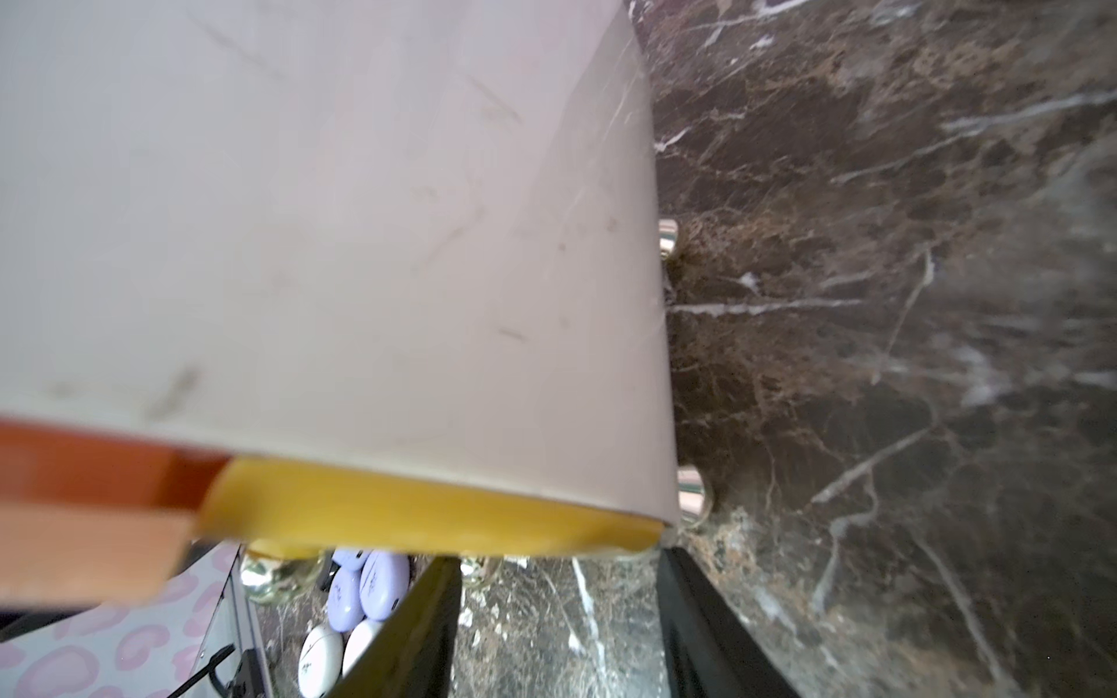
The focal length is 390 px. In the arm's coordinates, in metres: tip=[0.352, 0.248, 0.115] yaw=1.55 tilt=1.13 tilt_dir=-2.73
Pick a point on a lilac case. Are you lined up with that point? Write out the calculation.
Lilac case: at (343, 604)
Spot straight below the gripper: (556, 573)
Offset right in the image ≈ -0.312 m
Offset up in the image ≈ -0.020 m
Image right, in the arm's axes = (cos(yaw), sin(yaw)) = (cos(1.55), sin(1.55)) = (0.021, 1.000)
Image up, in the arm's axes = (-sin(yaw), cos(yaw)) = (-1.000, 0.021)
Move = offset right × image right + offset up × image up = -0.312 × (0.021, 1.000) + (-0.020) × (-1.000, 0.021) = (0.013, -0.312) m
Target = tip + move = (0.352, 0.248) + (0.013, -0.312) = (0.365, -0.064) m
Length of the move = √(0.013² + (-0.312)²) = 0.312 m
Lined up (within 0.02 m)? 0.312 ≥ 0.02, so no
